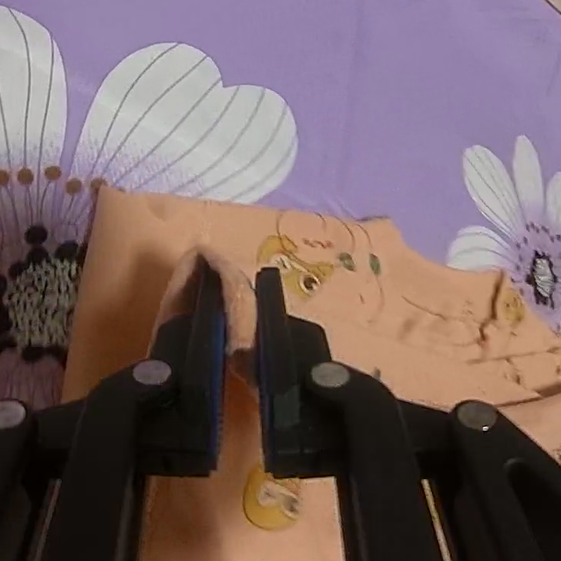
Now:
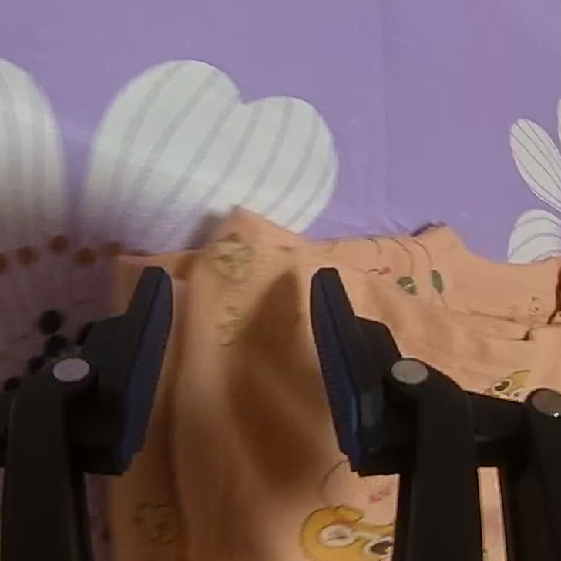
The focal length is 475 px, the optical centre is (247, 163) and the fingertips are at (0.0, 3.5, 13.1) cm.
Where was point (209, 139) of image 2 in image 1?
[191, 110]
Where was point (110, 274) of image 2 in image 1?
[93, 205]
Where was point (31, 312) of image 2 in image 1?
[22, 224]
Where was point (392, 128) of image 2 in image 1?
[351, 130]
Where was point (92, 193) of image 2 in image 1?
[88, 136]
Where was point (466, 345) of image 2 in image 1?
[396, 328]
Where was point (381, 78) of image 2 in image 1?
[347, 87]
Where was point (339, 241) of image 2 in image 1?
[289, 211]
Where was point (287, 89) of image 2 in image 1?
[263, 81]
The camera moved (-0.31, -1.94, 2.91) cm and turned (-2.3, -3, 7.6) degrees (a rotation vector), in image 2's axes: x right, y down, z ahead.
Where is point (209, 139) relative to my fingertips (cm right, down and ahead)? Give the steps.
In image 1: (191, 110)
Lens distortion: small
Without the rotation = (191, 110) rotated by (2.3, 3, -7.6) degrees = (208, 97)
Disparity in y = 97 - 139 = -42 px
Pixels from centre = 97 - 163 = -66 px
Depth = (focal length × move down - pixels from centre × move ahead) / disparity = (475 × (-1.94) - (-66) × 2.91) / (-42) = (-921.5 - (-192.06)) / (-42) = -729.44 / (-42) = 17.4 cm
Right of the camera = (x - centre x) × depth / focal length = (209 - 247) × 17.4 / 475 = -1.4 cm
Down from the camera = (y - centre y) × depth / focal length = (139 - 163) × 17.4 / 475 = -0.9 cm
From the fingertips = (right, down, depth) - fingertips = (-1.4, -0.9, 17.4) - (0.0, 3.5, 13.1) = (-1.4, -4.4, 4.3) cm
Is that point where the fingertips would close? no
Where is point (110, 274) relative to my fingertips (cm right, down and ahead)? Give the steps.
In image 1: (93, 205)
Lens distortion: small
Without the rotation = (93, 205) rotated by (2.3, 3, -7.6) degrees = (126, 203)
Disparity in y = 203 - 274 = -71 px
Pixels from centre = 203 - 163 = 40 px
Depth = (focal length × move down - pixels from centre × move ahead) / disparity = (475 × (-1.94) - 40 × 2.91) / (-71) = (-921.5 - 116.4) / (-71) = -1037.9 / (-71) = 14.6 cm
Right of the camera ≈ -4.4 cm
Down from the camera ≈ 3.6 cm
From the fingertips = (right, down, depth) - fingertips = (-4.4, 3.6, 14.6) - (0.0, 3.5, 13.1) = (-4.4, 0.1, 1.5) cm
Is that point where the fingertips would close? no
